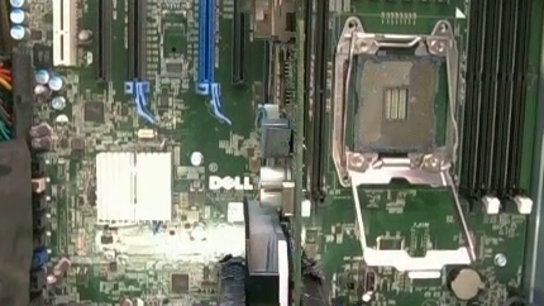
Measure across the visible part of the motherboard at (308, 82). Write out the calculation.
Real size ≈ 30.3 cm
Endpoints: (35, 79), (536, 85)
Size in pixels = √((536 - 35)² + (85 - 79)²) = 501 px
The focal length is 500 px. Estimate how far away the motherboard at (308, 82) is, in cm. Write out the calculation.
Depth = focal length × real size / size in pixels = 500 × 30.3 / 501 = 30.2 cm
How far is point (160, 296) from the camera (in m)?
0.309
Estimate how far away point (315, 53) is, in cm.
29.8
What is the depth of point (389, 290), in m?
0.316
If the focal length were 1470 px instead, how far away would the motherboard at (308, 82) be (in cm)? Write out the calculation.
Depth = focal length × real size / size in pixels = 1470 × 30.3 / 501 = 88.9 cm
